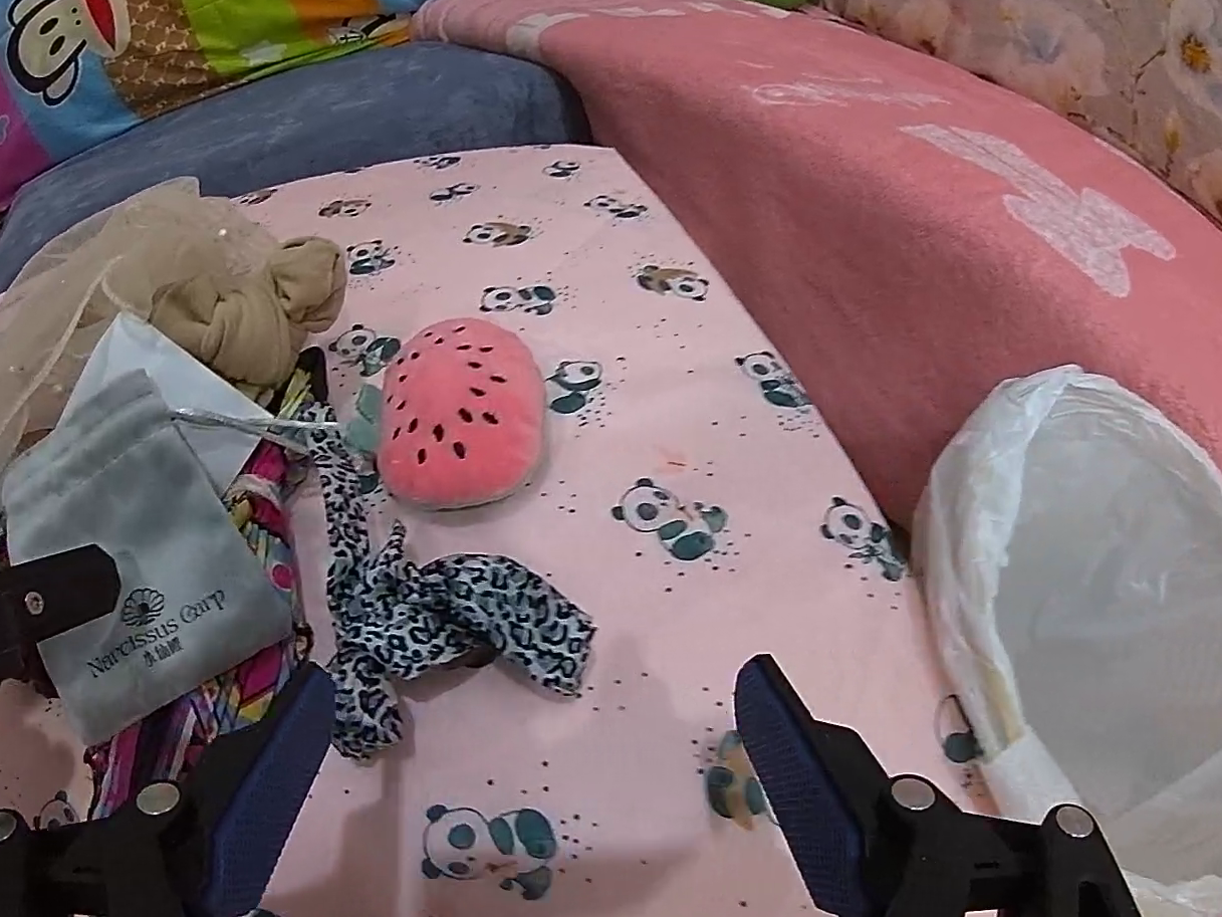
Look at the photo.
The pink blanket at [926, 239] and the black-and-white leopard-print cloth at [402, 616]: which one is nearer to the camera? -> the black-and-white leopard-print cloth
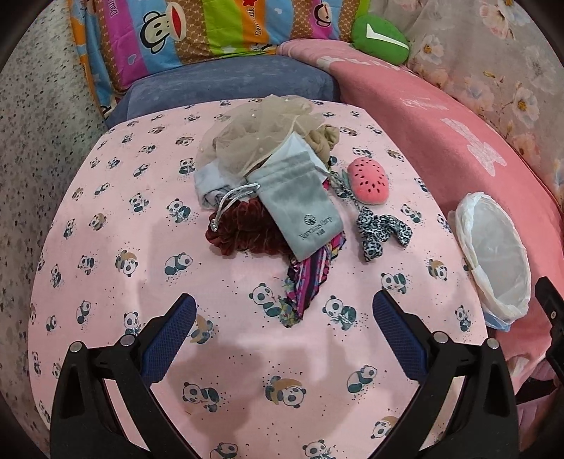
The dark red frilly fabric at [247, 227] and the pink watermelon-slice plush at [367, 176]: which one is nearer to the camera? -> the dark red frilly fabric
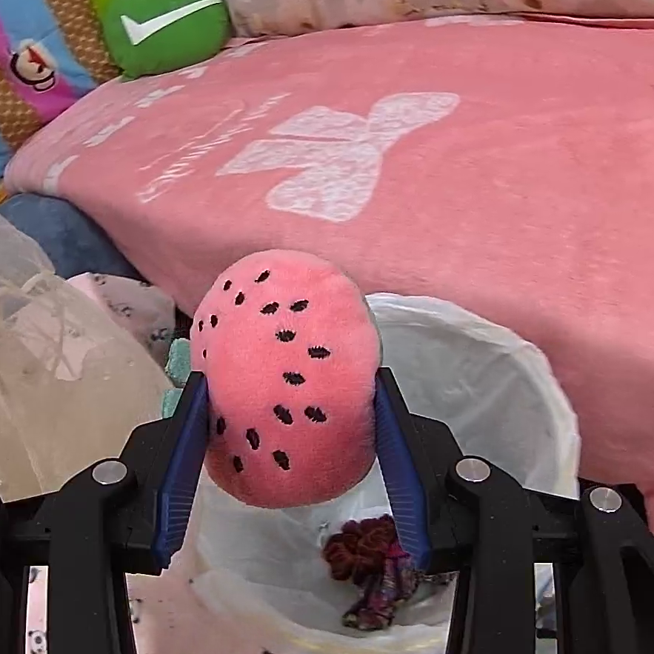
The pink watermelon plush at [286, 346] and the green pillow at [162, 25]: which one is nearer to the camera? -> the pink watermelon plush
